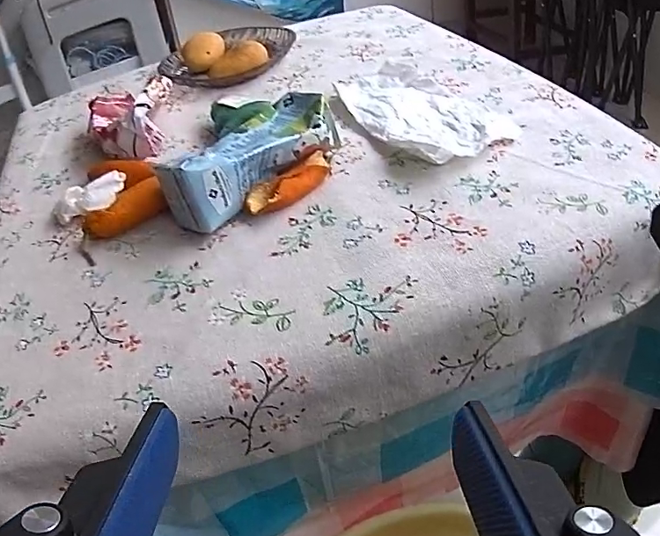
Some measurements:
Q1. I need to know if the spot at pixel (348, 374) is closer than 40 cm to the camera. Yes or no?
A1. Yes

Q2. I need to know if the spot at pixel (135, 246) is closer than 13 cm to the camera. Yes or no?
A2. No

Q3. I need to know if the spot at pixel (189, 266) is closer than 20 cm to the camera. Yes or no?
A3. No

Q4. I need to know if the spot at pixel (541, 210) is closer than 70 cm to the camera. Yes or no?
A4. Yes

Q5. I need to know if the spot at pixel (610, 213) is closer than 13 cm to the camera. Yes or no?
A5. No

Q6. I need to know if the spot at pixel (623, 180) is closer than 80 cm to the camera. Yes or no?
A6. Yes

